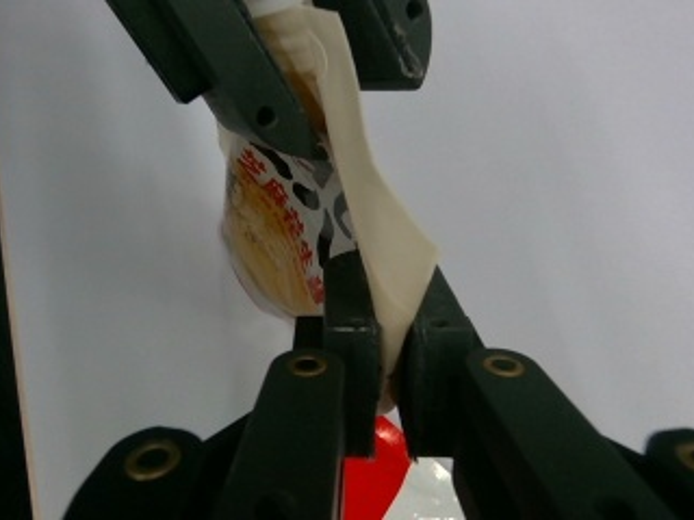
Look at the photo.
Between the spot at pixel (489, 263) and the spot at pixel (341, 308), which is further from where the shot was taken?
spot at pixel (489, 263)
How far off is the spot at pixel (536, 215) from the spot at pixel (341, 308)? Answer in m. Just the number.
0.209
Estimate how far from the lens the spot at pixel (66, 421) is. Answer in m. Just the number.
0.203
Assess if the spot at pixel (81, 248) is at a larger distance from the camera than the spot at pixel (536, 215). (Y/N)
N
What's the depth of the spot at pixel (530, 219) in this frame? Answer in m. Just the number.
0.259
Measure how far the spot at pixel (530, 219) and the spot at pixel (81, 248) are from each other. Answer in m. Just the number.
0.231
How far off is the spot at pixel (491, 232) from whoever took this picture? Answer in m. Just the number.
0.254
